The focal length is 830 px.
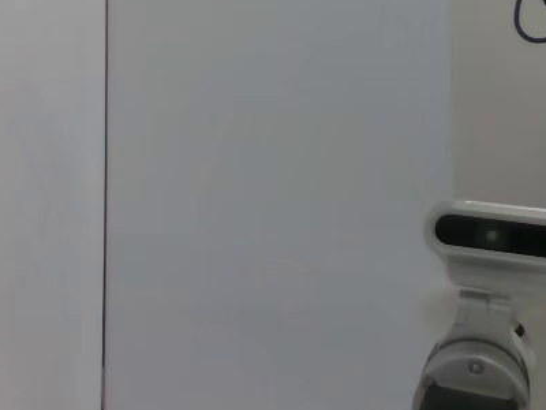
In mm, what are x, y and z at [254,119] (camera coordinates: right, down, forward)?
(-20, -92, 887)

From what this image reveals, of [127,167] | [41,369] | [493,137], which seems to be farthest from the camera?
[493,137]

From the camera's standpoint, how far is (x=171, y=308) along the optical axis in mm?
887

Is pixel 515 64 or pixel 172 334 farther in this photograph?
pixel 515 64

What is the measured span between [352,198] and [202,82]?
8.13 inches

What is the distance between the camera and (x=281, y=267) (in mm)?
870

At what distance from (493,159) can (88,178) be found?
3.253 feet

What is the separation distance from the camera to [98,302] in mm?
885

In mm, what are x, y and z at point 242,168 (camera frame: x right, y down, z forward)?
(-33, -39, 885)

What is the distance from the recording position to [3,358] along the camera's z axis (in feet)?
2.353

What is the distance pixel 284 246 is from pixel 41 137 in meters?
0.269

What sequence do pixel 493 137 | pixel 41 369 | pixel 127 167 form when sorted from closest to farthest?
pixel 41 369 < pixel 127 167 < pixel 493 137

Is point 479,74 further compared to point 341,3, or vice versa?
point 479,74

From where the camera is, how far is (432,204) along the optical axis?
33.57 inches

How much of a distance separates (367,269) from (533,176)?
0.877 m

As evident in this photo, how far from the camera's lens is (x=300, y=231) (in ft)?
2.853

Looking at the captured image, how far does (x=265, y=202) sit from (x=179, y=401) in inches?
8.90

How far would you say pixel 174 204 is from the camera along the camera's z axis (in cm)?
89.4

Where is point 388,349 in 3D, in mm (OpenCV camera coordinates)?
(116, 146, 847)

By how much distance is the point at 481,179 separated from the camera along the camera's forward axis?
1632mm

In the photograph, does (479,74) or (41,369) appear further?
(479,74)

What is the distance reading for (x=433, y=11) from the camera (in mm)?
869

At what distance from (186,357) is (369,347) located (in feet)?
0.629
